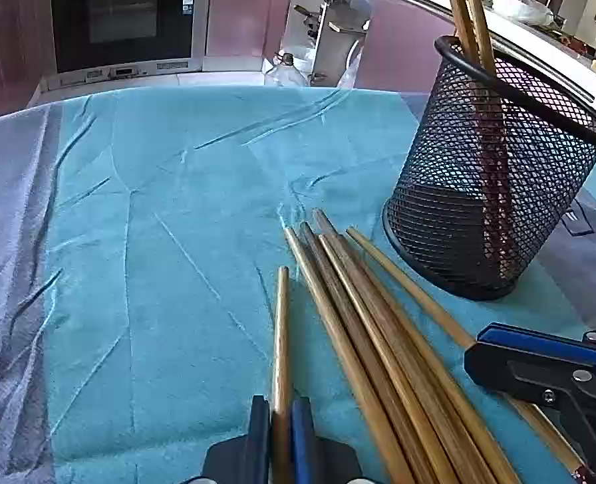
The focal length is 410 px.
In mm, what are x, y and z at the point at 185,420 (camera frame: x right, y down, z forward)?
(-34, 54, 113)

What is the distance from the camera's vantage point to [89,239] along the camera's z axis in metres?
0.16

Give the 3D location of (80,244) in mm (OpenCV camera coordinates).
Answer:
(-91, -1, 155)

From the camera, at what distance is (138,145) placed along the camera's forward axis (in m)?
0.21

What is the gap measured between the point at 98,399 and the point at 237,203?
0.362 ft

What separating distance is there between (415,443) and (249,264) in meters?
0.09

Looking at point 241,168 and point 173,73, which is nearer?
point 241,168

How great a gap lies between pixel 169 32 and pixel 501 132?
7.678ft

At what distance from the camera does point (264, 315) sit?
148 millimetres

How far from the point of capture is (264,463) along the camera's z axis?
0.08 metres

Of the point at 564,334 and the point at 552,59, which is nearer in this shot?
the point at 564,334

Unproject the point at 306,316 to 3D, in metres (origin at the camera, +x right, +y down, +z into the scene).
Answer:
(0.003, 0.028, 0.152)

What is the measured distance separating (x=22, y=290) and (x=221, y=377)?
8.8cm

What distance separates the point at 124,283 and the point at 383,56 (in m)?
1.26

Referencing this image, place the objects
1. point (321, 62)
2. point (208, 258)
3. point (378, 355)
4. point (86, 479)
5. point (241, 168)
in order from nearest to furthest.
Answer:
1. point (86, 479)
2. point (378, 355)
3. point (208, 258)
4. point (241, 168)
5. point (321, 62)

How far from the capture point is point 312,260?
0.561ft

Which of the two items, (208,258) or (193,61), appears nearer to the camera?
(208,258)

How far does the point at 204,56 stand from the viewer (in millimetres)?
2195

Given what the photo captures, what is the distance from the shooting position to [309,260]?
0.558ft

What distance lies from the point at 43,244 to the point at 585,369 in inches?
8.49

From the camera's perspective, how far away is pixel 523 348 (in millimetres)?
131

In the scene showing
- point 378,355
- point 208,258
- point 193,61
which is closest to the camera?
point 378,355

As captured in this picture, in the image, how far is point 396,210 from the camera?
0.638 ft
